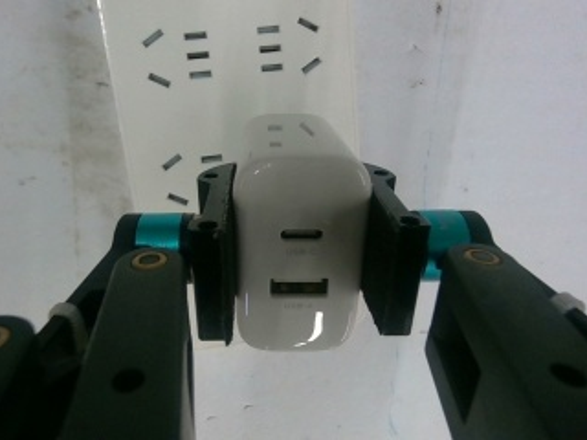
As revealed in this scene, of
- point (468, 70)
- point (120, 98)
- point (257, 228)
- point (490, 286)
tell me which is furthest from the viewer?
point (468, 70)

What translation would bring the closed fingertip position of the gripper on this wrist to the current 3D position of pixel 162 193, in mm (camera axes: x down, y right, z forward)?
(-16, -47, 29)

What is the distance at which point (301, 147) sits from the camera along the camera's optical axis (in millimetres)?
95

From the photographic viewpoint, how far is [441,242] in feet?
0.29

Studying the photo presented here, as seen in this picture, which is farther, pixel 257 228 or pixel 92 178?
pixel 92 178

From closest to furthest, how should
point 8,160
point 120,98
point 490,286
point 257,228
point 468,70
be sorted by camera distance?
point 490,286
point 257,228
point 120,98
point 8,160
point 468,70

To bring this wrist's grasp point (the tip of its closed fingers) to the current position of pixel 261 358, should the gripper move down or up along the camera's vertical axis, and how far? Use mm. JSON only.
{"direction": "down", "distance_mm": 63}

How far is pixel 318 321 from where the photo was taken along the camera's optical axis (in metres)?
0.10

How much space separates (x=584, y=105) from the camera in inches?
8.04

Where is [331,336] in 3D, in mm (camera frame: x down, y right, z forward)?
(30, 10, 105)

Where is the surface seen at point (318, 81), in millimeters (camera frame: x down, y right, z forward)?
(-50, 9, 145)

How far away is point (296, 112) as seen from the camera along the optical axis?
14.6 cm

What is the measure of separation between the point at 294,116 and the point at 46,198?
11.0 cm

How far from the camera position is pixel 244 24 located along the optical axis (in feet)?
0.44

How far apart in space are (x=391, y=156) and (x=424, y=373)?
4.68 inches

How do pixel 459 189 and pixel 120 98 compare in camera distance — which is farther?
pixel 459 189

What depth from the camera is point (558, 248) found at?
0.721 ft

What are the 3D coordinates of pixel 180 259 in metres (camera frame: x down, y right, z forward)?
(0.007, -0.021, 0.073)

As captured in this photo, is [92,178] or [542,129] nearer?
[92,178]

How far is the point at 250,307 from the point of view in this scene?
0.10 metres

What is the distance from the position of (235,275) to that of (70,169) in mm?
107

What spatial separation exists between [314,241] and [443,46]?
0.14 m

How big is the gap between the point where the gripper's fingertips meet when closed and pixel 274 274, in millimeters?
17

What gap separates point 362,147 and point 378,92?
0.98 inches

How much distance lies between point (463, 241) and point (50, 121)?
0.16 metres

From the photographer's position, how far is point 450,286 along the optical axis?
0.249 ft

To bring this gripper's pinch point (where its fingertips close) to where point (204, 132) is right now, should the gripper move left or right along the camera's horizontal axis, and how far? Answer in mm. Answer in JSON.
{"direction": "left", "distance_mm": 31}
